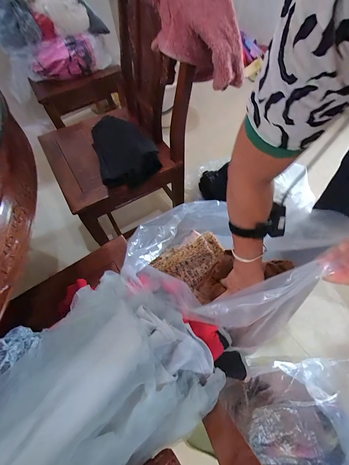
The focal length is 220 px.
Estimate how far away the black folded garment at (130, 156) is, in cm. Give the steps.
Opposite edges: (111, 115), (111, 188)
True size ≈ 26.5 cm
Apparent size = 188 - 115 = 73 px
Distance from the camera = focal length · true size / apparent size = 220 · 26.5 / 73 = 79.9 cm
